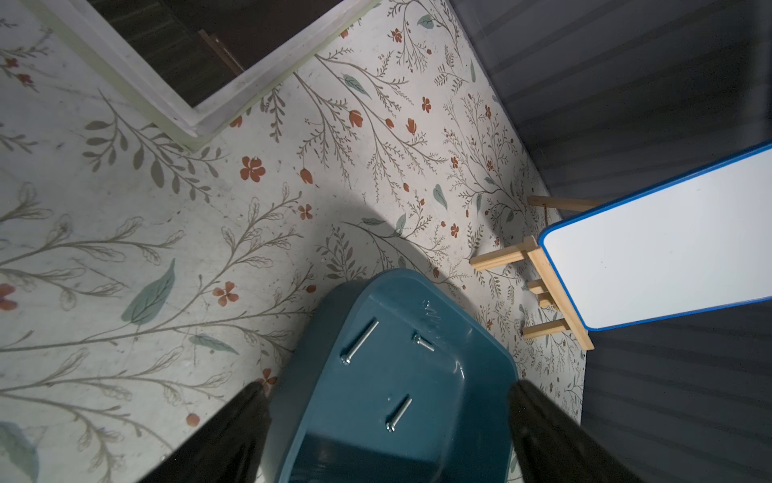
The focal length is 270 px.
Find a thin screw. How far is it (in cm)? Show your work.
Pixel: (374, 324)
Opposite edges: (343, 362), (378, 322)
Size in pixels = sqrt((378 - 343)**2 + (362 - 322)**2) = 53 px
Real size ~ 4.3 cm
Distance = focal length * real size / size in pixels = 270 * 4.3 / 53 = 21.9 cm
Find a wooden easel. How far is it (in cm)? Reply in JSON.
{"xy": [548, 289], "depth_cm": 31.7}
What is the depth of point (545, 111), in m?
0.460
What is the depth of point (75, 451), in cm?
12.7
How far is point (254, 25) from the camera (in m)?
0.150
